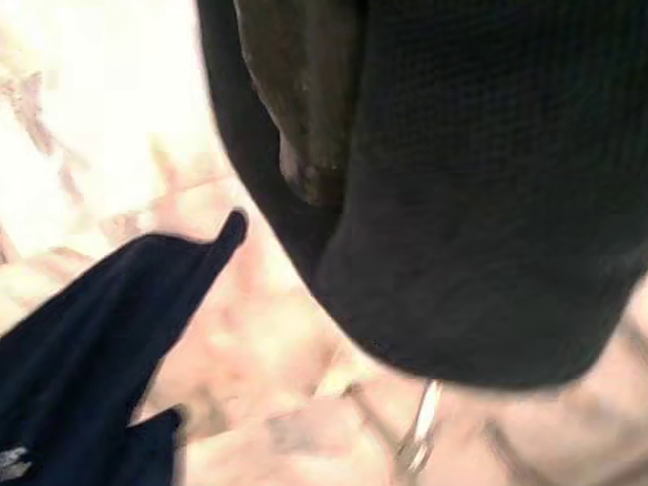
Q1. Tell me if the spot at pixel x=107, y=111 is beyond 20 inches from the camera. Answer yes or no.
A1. yes

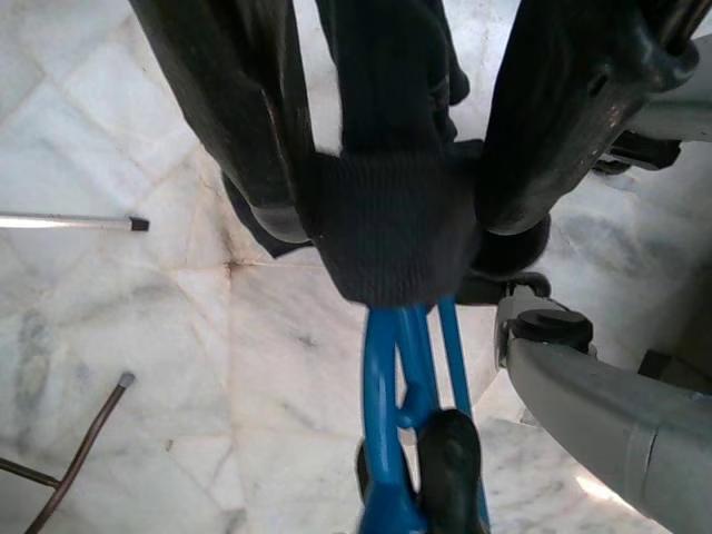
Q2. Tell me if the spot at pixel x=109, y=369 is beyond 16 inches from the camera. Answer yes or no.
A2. yes

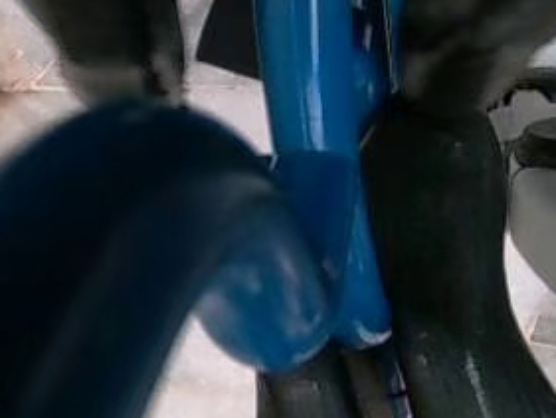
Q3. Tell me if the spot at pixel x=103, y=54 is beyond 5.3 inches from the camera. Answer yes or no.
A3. no

